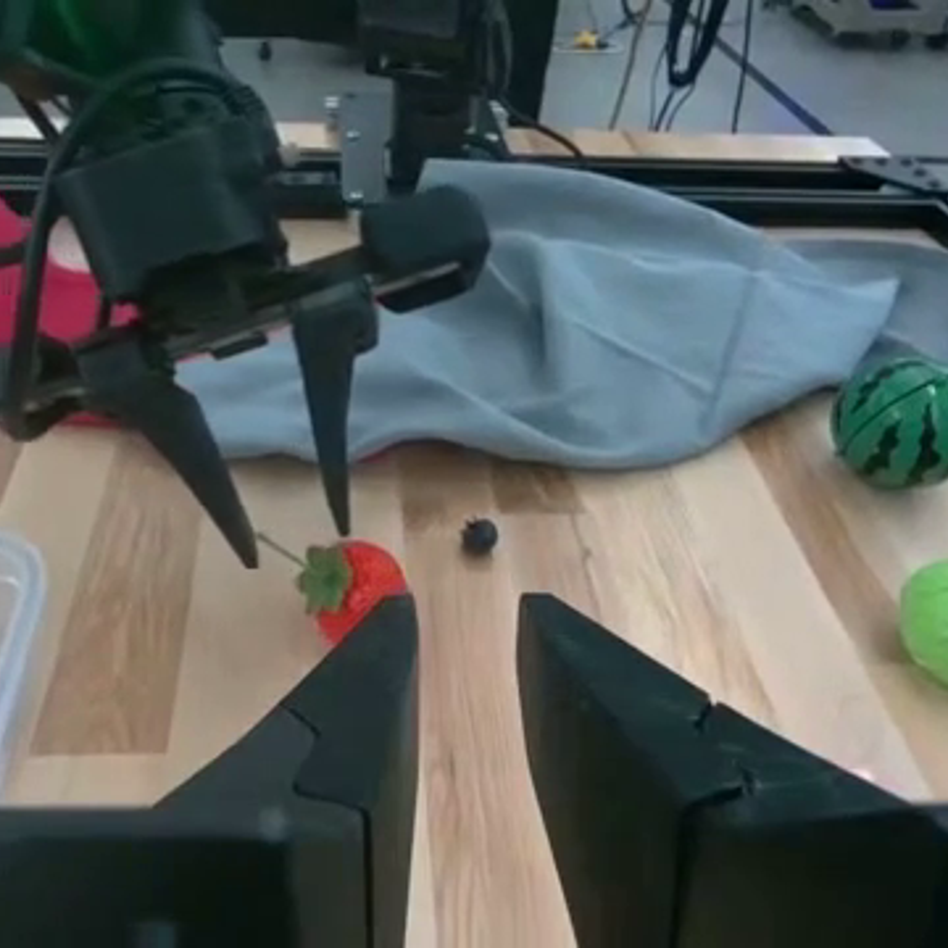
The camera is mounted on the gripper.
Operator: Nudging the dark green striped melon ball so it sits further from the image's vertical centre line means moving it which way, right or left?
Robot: Right
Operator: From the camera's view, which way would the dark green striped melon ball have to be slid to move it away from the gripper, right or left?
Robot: Right
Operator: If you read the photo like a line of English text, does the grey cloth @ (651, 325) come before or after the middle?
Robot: After
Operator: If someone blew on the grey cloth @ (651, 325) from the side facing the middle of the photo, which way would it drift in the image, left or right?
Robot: Right
